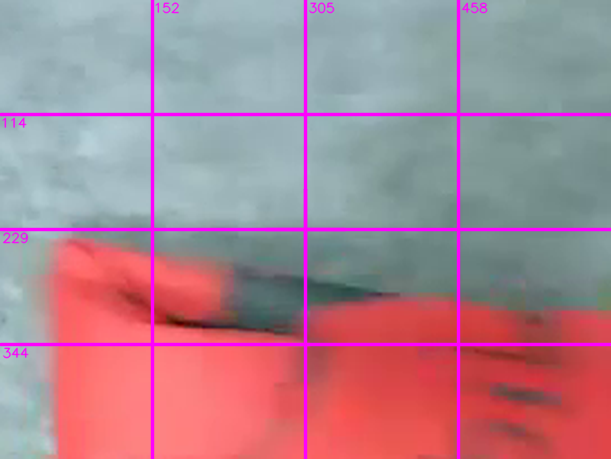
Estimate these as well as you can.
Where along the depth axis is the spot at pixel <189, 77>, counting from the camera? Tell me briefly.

About 15.8 centimeters from the camera.

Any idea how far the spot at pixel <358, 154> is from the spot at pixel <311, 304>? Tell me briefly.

It's about 2.6 centimeters.

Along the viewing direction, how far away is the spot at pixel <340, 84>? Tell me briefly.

The spot at pixel <340, 84> sits about 16.1 centimeters away.

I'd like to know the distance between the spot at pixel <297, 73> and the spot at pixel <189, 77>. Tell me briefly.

Just about 1.6 centimeters.

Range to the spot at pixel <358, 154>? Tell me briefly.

Approximately 16.4 centimeters.

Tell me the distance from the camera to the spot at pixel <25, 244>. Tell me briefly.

It's 16.3 centimeters away.

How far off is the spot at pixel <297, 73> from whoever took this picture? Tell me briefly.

16.0 centimeters from the camera.

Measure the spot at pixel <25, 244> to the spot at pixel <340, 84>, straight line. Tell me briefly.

About 5.6 centimeters apart.

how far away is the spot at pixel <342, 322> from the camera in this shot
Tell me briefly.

It's 17.2 centimeters away.

